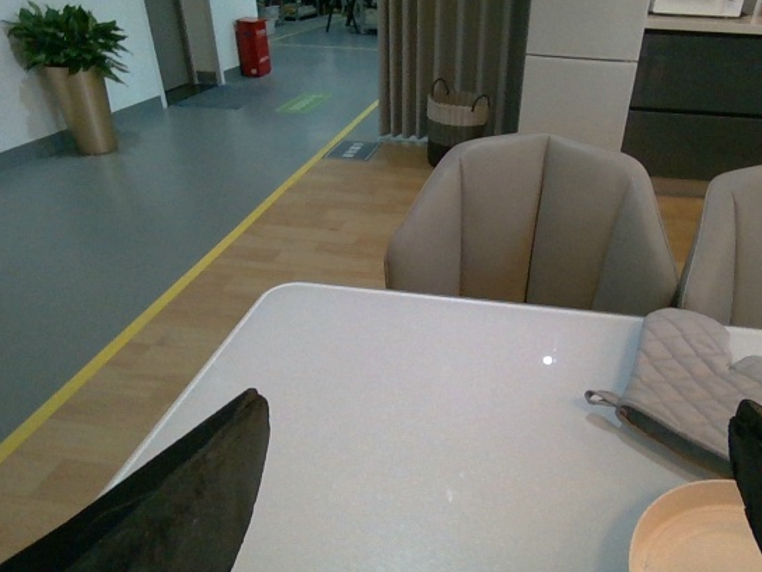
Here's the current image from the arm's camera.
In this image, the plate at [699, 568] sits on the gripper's right.
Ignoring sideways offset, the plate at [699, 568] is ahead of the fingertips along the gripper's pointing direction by 19.8 cm.
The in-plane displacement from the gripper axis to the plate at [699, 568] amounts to 19.6 cm to the right and 34.2 cm down.
